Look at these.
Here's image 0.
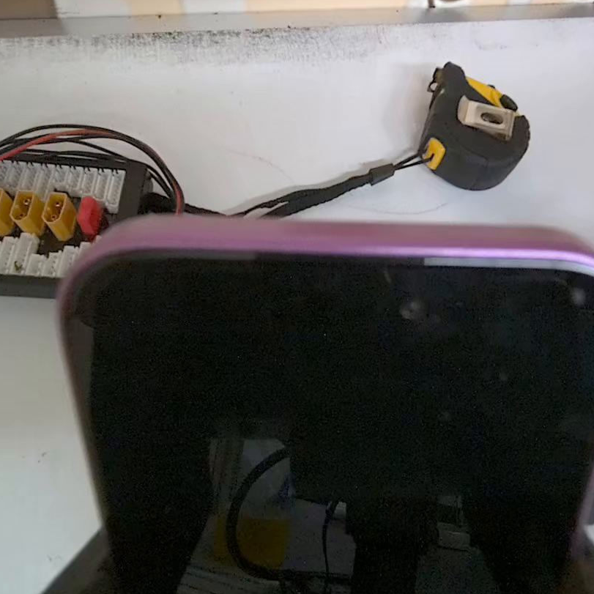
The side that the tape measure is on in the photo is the right.
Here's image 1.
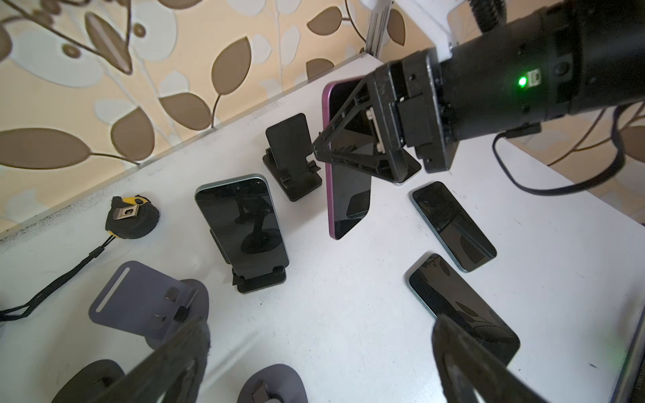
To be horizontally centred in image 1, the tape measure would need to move right.
